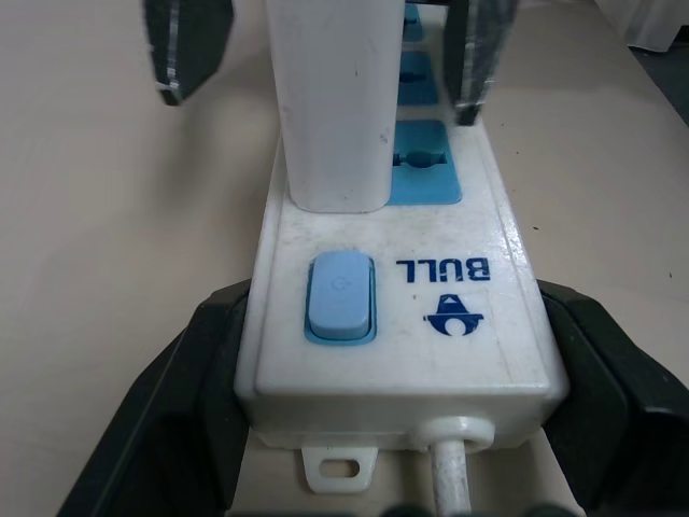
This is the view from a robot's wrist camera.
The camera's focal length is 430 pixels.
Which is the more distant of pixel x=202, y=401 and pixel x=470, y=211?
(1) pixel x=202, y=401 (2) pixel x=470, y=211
2
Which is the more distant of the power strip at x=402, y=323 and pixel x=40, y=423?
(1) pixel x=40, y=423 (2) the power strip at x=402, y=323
1
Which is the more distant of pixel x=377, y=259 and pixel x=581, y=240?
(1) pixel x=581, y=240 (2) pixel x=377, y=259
1
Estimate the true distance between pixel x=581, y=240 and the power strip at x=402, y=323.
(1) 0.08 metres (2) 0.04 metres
1
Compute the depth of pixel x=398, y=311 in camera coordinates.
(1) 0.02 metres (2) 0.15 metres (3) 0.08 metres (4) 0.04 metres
3
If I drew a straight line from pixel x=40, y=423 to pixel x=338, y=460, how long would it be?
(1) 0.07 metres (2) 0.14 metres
1
